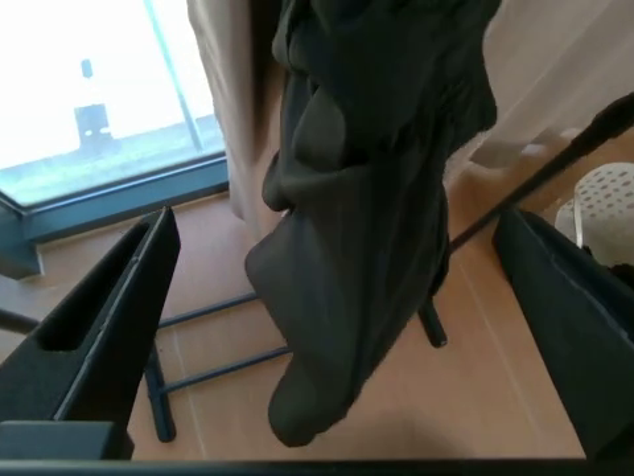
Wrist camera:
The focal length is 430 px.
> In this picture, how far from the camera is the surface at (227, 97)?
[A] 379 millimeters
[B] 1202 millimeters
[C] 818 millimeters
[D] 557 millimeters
D
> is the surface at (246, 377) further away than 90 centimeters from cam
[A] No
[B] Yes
B
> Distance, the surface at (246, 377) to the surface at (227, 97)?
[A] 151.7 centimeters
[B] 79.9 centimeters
B
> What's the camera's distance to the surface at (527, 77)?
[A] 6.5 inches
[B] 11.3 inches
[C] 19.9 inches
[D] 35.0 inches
D
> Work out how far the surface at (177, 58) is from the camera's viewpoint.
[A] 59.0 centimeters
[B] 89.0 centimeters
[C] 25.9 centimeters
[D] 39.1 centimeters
B
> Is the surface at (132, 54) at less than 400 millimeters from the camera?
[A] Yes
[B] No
B
